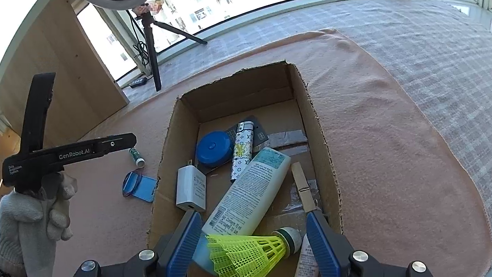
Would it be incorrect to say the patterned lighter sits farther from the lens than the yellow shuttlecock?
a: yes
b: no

b: no

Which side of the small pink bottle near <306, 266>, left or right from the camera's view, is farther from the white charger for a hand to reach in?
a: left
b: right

b: right

